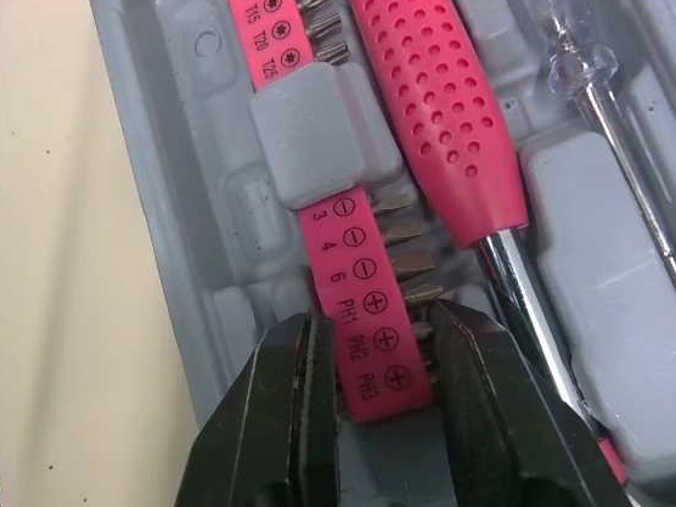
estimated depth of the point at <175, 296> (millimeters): 108
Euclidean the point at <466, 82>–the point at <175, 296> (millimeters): 80
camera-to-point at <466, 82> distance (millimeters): 103
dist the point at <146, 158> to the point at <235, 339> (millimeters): 49
